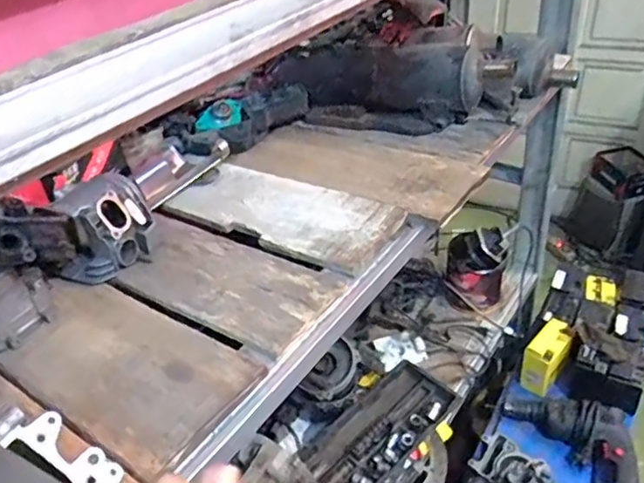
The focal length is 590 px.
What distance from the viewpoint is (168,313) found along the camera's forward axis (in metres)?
0.75

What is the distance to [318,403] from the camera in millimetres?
1172

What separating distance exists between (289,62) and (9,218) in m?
0.62

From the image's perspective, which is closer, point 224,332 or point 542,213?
point 224,332

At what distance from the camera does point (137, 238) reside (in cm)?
83.0

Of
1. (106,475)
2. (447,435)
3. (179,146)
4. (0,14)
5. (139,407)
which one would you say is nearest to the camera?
(106,475)

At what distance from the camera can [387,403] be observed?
4.272 ft

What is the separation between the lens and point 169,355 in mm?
680

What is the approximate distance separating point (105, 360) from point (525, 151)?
110.3 cm

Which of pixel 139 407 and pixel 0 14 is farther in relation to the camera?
pixel 0 14

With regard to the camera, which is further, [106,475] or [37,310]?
[37,310]

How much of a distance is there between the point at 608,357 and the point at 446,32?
2.370 feet

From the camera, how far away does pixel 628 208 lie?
7.055ft

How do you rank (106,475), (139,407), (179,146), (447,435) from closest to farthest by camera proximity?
1. (106,475)
2. (139,407)
3. (179,146)
4. (447,435)

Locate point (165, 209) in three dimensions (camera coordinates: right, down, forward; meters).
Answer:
(-0.249, -0.051, 0.932)

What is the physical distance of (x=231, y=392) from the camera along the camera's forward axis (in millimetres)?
610

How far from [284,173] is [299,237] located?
7.97 inches

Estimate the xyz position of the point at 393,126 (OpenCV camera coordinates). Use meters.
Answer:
(0.130, -0.210, 1.073)

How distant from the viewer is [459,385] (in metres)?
1.27

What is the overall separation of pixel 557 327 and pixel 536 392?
151 millimetres

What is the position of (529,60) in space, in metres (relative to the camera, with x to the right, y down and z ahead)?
(0.363, -0.317, 1.028)

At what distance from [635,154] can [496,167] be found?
96.4cm

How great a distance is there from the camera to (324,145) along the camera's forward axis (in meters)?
1.05
